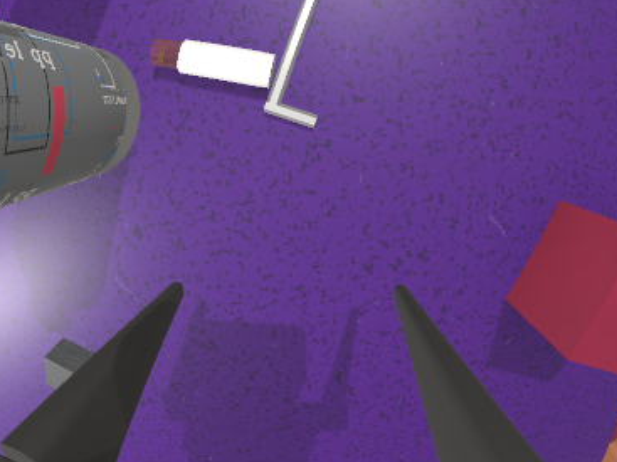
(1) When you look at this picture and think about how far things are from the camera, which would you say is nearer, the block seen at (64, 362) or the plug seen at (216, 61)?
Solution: plug
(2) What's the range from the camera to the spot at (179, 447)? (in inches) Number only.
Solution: 9.1
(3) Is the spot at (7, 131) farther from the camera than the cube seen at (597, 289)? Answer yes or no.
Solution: no
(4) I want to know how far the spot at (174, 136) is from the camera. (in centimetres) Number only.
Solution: 16.7
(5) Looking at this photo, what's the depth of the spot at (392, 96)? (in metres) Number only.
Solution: 0.161
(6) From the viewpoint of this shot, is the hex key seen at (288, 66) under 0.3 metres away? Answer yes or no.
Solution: yes
